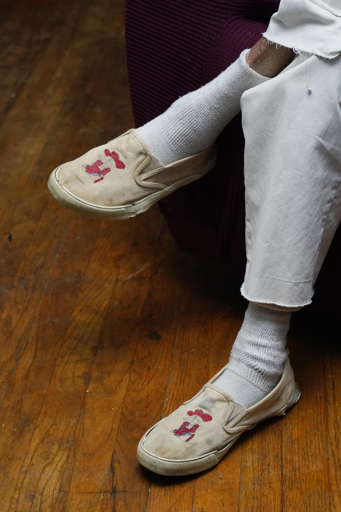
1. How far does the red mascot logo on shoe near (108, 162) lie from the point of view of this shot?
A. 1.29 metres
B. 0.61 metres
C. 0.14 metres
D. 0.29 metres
A
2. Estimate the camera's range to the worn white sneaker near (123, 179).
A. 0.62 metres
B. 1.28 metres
B
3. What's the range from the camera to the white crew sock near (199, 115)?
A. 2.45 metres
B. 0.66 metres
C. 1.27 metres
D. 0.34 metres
C
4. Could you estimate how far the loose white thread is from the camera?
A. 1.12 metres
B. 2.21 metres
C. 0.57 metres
A
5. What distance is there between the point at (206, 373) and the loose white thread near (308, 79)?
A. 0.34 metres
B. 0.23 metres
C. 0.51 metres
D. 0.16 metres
C
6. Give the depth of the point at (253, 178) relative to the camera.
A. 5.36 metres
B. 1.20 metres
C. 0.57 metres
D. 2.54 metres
B
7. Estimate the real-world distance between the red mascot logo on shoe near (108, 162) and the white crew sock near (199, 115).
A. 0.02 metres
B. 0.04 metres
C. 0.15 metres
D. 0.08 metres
C
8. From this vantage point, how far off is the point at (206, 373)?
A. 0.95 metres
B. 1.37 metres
B
